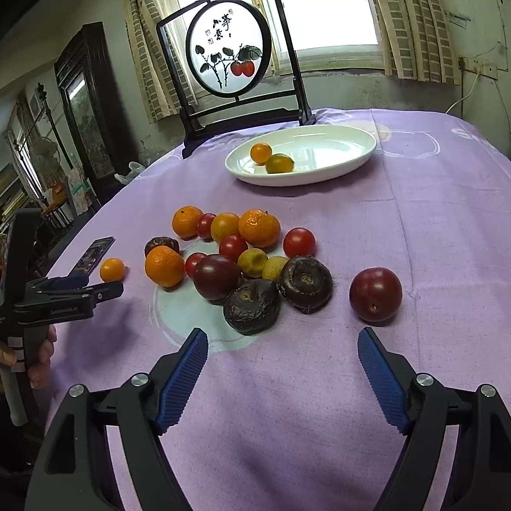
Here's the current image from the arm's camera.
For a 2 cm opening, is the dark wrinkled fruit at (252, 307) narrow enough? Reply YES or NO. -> NO
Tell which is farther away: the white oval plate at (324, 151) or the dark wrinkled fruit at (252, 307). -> The white oval plate
